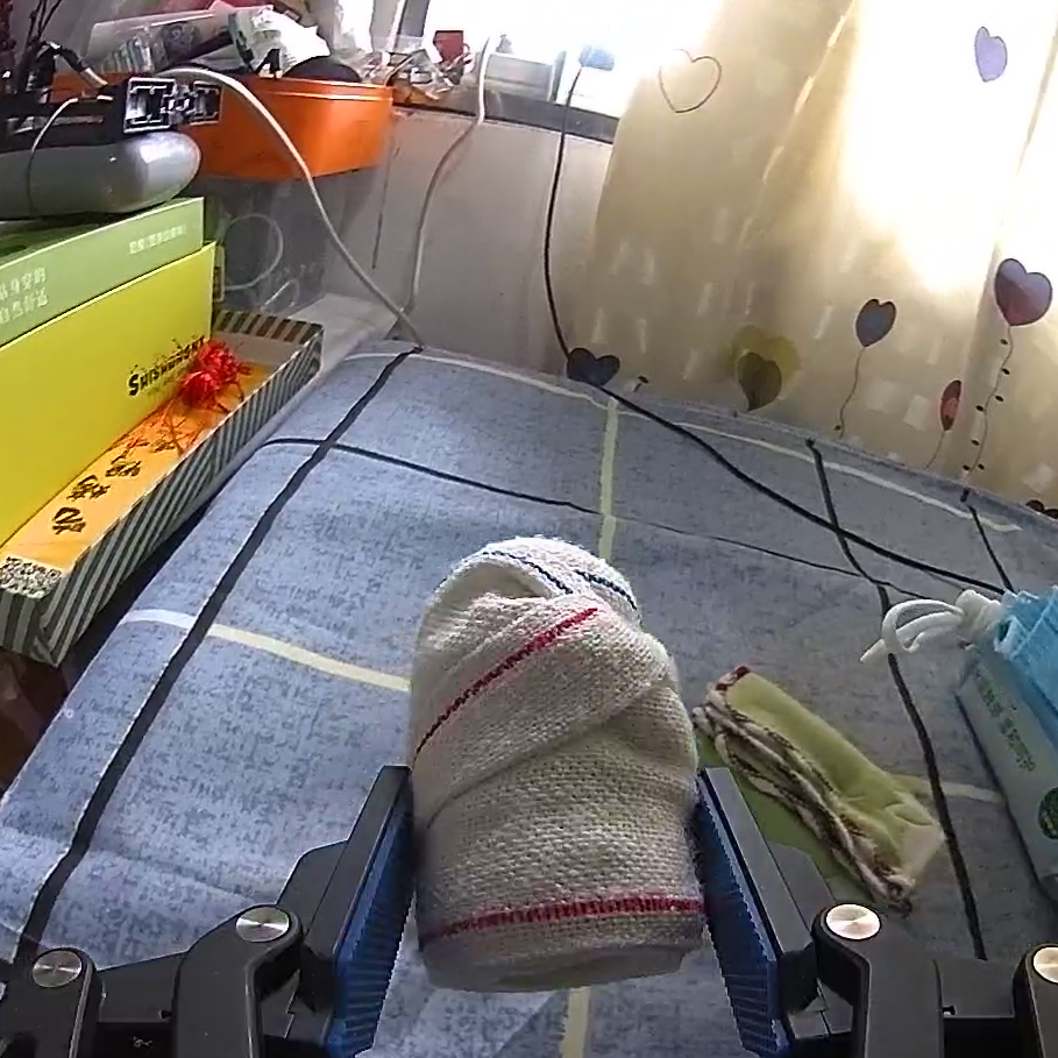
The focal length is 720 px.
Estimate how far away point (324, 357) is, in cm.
51.4
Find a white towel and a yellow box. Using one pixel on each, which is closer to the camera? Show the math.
White towel: at (549, 718), depth ~ 10.1 cm
Yellow box: at (44, 388), depth ~ 27.3 cm
Compare the depths: 10.1 < 27.3
Closer to the camera: white towel
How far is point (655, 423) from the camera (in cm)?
52.0
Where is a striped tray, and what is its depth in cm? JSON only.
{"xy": [26, 624], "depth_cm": 22.6}
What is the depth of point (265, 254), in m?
0.507
